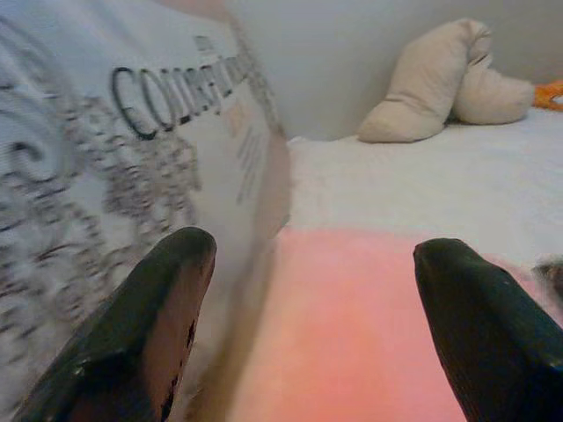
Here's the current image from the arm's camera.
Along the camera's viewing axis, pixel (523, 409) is 60 mm out.
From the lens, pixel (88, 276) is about 172 mm away.
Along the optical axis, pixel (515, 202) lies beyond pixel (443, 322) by 510 mm.
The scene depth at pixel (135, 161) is 247 mm.
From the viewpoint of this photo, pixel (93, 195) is 195 mm away.
